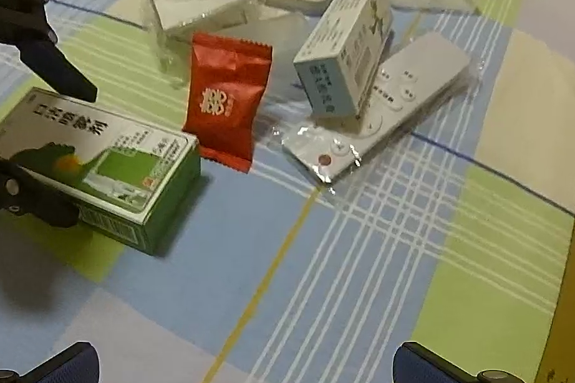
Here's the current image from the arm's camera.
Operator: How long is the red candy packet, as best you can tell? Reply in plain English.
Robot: around 69 mm
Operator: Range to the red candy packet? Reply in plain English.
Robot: Maybe 242 mm.
